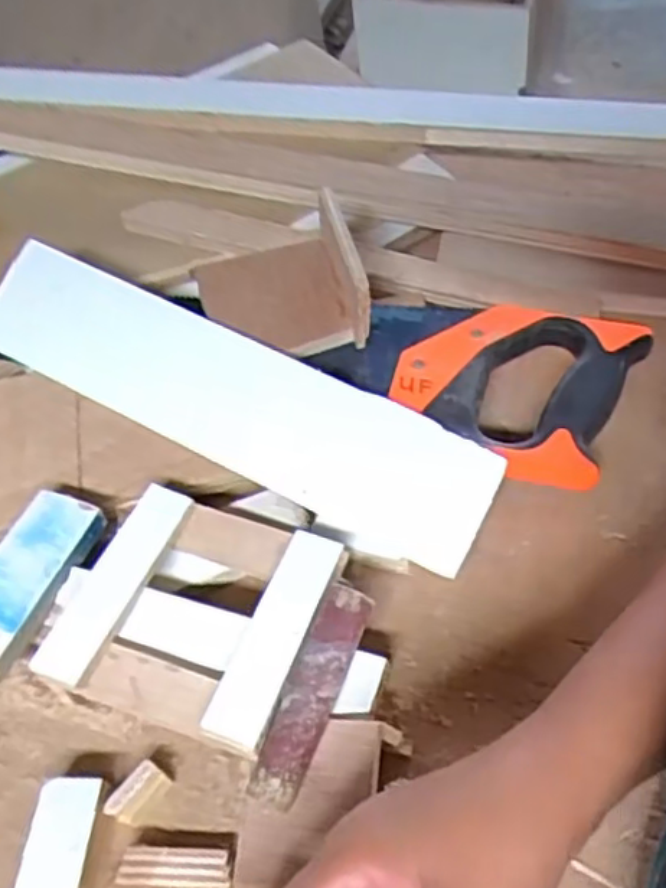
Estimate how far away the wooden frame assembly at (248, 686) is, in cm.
42.1
